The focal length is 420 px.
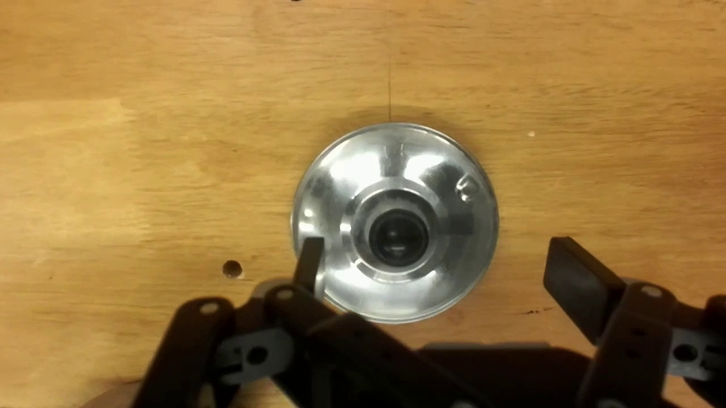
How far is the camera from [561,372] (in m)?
0.087

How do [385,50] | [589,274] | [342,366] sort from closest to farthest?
[342,366] < [589,274] < [385,50]

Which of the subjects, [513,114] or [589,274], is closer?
[589,274]

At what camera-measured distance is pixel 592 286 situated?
0.130 meters

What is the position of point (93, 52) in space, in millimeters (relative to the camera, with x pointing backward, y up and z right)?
(-181, 67, -117)

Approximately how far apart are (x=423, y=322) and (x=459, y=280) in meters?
0.031

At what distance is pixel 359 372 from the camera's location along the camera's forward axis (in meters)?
0.080

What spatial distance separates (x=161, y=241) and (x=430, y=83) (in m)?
0.143

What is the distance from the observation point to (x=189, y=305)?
0.347 ft

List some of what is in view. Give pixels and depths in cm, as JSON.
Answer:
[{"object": "knob", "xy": [399, 238], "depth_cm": 17.4}, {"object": "table", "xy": [612, 170], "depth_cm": 18.5}]

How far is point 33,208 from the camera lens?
19.5cm

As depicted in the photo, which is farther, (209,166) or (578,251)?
(209,166)

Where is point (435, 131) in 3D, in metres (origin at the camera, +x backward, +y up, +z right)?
(-0.176, 0.032, 0.030)

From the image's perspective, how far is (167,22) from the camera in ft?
0.583

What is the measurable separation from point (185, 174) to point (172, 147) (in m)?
0.013

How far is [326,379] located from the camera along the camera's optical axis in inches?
3.72

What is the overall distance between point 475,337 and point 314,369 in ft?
0.423

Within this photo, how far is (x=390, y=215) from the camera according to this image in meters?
0.173
